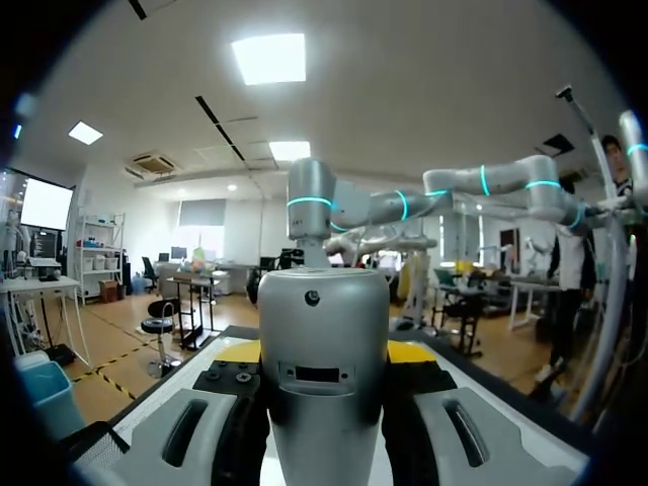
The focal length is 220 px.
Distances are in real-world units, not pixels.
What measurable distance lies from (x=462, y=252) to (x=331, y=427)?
493.2 centimetres

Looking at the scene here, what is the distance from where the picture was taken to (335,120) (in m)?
2.260

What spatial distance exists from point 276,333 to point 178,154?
13.067 feet

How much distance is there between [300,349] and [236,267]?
4.977 metres

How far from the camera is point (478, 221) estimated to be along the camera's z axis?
4.074 m

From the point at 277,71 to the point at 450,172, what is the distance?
1.727 meters

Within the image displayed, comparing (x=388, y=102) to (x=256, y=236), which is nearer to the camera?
(x=388, y=102)

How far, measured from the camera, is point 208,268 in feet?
6.580

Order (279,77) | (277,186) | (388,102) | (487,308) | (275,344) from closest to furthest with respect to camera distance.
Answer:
(275,344)
(279,77)
(388,102)
(487,308)
(277,186)

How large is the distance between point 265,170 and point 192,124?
1803 mm

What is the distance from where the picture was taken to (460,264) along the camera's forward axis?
3.894 metres

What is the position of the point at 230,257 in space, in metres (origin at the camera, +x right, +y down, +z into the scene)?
(-2.271, 0.164, 4.569)

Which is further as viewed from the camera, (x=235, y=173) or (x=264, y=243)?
(x=264, y=243)

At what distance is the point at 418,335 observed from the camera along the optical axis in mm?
621

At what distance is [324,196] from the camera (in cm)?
44.7

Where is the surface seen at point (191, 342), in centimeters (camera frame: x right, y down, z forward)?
(-146.6, 98.6, 179.5)

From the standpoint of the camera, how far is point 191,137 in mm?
2283

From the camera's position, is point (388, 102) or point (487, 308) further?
point (487, 308)

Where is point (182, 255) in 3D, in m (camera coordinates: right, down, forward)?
(-3.643, 0.127, 4.447)

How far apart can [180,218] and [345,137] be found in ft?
14.717

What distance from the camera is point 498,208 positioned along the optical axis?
12.231 feet

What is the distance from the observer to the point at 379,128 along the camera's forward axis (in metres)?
2.341

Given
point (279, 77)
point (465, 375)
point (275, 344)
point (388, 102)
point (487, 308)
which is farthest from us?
point (487, 308)
